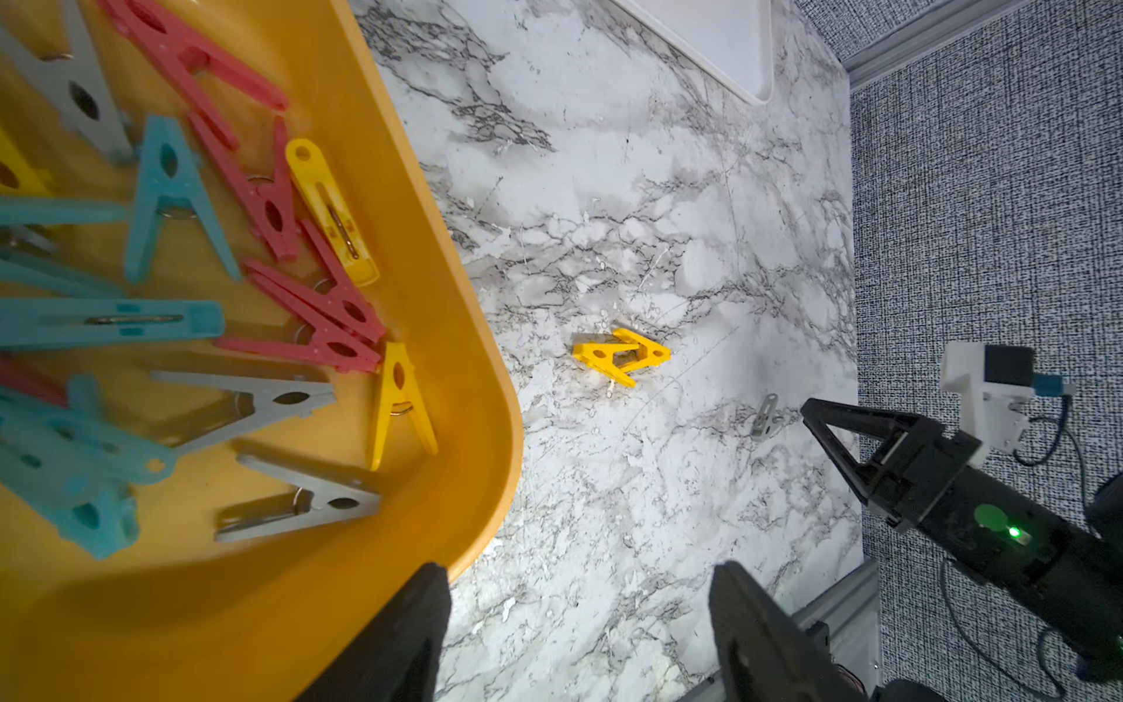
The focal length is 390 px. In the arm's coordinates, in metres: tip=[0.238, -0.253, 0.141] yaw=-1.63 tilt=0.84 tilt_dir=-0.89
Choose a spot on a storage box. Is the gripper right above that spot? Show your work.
Storage box: pixel (419, 255)
Going straight down, the gripper lands at: (417, 484)
Gap right in the image: about -0.012 m
Gap up in the image: about 0.091 m
Image right, in the arm's axes = (cos(yaw), sin(yaw)) = (cos(-1.63), sin(-1.63)) = (-0.059, -0.998)
Image up, in the arm's axes = (-sin(yaw), cos(yaw)) = (0.998, -0.059)
Move = gap right * image right + gap up * image up = -0.012 * (-0.059, -0.998) + 0.091 * (0.998, -0.059) = (0.092, 0.007) m
Goal = tip + move = (0.238, -0.253) + (0.092, 0.007) = (0.330, -0.246) m
Distance to move = sqrt(0.092^2 + 0.007^2) = 0.092 m
Lined up (within 0.02 m)? 0.092 >= 0.02, so no
